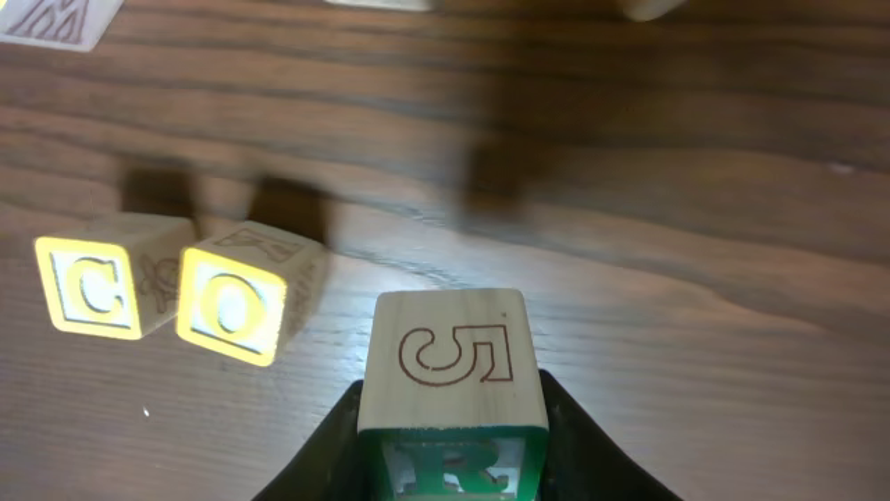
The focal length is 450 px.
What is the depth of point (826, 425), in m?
0.142
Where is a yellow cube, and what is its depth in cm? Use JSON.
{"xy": [252, 277], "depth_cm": 12.1}
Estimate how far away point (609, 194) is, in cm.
13.0
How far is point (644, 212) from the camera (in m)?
0.130
